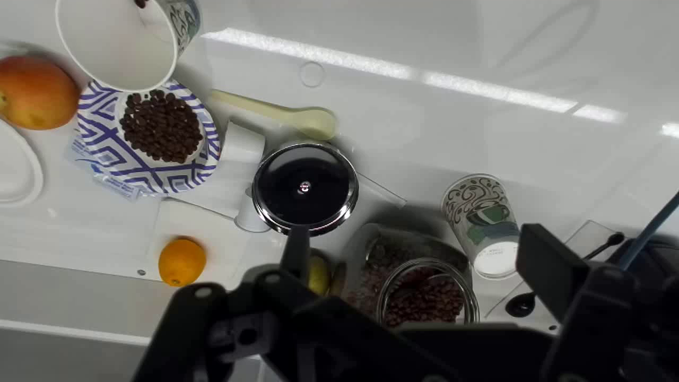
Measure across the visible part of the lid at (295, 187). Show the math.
Real size ~ 12.7 cm
Edges: (253, 185), (357, 191)
Apparent size = sqrt((357 - 253)**2 + (191 - 185)**2) = 104 px
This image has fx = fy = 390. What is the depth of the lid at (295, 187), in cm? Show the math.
Depth = focal length * real size / apparent size = 390 * 12.7 / 104 = 47.6 cm
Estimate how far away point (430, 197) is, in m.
0.521
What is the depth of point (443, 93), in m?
0.440
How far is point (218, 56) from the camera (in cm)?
41.5
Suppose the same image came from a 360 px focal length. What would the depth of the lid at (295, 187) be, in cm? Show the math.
Depth = focal length * real size / apparent size = 360 * 12.7 / 104 = 44.0 cm
